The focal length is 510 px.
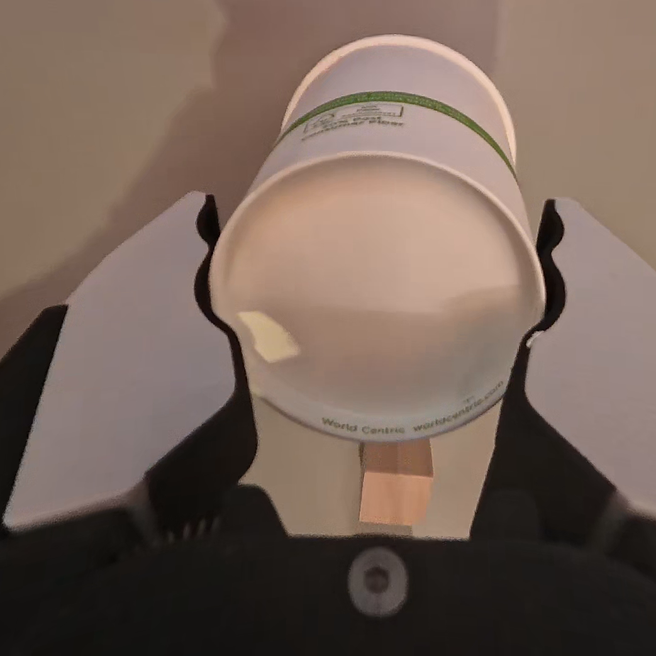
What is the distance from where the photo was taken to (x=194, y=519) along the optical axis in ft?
0.26

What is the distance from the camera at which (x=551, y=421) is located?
0.07m

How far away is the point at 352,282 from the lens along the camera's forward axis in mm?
93

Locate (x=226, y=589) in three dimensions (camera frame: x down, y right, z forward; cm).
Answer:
(2.4, -0.9, 5.5)

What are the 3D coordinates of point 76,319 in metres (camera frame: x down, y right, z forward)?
(-0.003, -0.041, 0.090)

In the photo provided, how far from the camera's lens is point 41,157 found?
0.25 meters

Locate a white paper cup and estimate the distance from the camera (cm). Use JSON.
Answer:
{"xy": [379, 281], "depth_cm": 9.3}

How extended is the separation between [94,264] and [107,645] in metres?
0.26

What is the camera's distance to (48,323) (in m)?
0.09

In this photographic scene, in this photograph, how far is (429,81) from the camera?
11.7 cm

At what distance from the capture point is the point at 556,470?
0.225 ft

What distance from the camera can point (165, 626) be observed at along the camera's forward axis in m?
0.05
